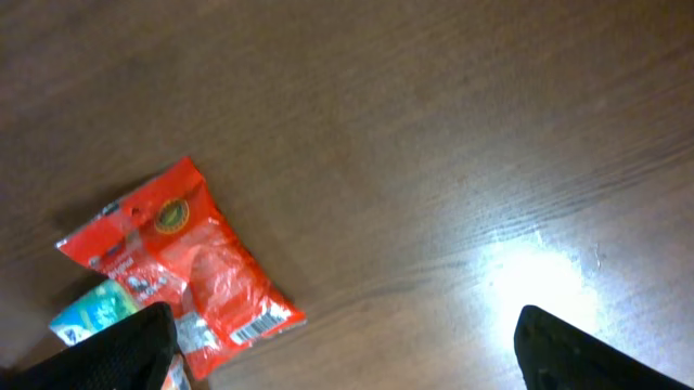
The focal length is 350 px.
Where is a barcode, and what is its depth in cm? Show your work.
Pixel: (261, 325)
Edges: (234, 341), (280, 313)
Size in pixels = sqrt((280 - 234)**2 + (341 - 313)**2) = 54 px
True size ~ 4.3 cm
Distance from the camera = focal length * true size / size in pixels = 350 * 4.3 / 54 = 27.9 cm
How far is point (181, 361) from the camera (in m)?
0.323
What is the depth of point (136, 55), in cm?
26.9
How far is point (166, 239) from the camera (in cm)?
26.6
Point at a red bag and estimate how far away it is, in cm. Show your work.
Pixel: (159, 243)
Edges: (121, 199), (235, 355)
Size in pixels = sqrt((235 - 121)**2 + (355 - 199)**2) = 193 px
True size ~ 15.5 cm
Distance from the camera = focal length * true size / size in pixels = 350 * 15.5 / 193 = 28.1 cm
